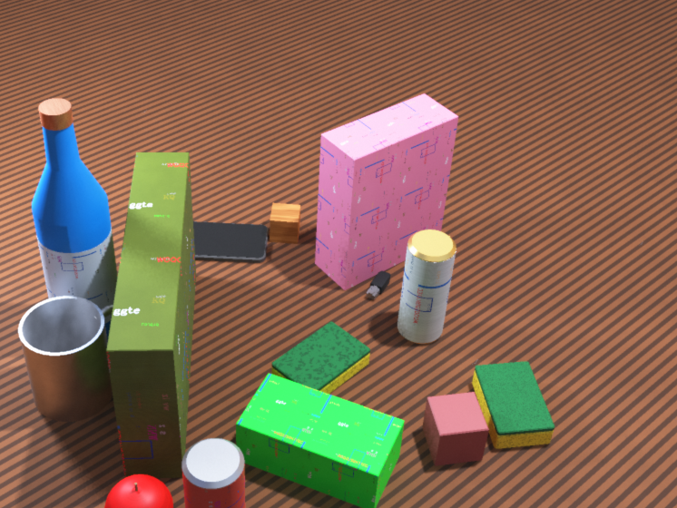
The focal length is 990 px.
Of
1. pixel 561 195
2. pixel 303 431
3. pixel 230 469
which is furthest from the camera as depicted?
pixel 561 195

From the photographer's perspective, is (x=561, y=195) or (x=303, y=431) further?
(x=561, y=195)

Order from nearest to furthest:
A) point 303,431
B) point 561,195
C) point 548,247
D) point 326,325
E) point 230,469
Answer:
point 230,469, point 303,431, point 326,325, point 548,247, point 561,195

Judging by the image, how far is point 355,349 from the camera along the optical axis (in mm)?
1102

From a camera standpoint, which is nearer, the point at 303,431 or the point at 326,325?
the point at 303,431

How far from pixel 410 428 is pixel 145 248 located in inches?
13.26

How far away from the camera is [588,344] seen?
1162 mm

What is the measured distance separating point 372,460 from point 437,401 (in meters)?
0.109

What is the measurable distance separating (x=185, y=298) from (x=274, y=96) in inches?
23.09

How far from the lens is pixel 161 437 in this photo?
0.947 m

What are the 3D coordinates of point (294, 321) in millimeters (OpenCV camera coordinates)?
(-52, 79, 1165)

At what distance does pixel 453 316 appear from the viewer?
118.6 centimetres

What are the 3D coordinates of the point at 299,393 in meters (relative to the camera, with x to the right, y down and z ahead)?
(-0.040, 0.141, 1.005)

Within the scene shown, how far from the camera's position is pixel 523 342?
3.801 feet

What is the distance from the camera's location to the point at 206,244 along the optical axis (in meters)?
1.249

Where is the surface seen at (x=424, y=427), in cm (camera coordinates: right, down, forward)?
(9.0, 18.3, 104.5)

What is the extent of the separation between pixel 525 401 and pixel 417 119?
0.344 meters

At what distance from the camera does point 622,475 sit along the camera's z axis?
1.020 metres

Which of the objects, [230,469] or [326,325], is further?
[326,325]

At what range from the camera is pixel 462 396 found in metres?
1.023

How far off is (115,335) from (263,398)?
18.5 centimetres

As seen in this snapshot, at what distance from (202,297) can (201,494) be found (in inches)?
15.25

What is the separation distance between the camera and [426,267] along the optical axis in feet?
3.500
